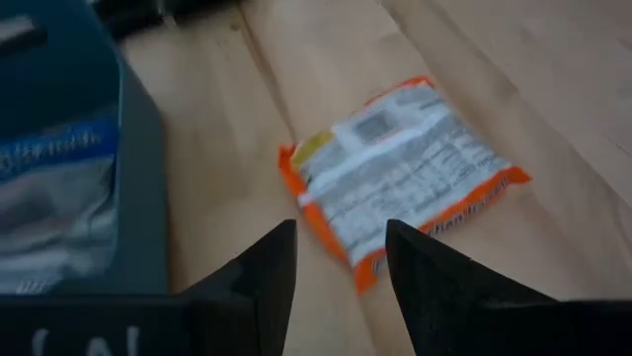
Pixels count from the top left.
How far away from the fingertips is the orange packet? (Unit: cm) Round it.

11

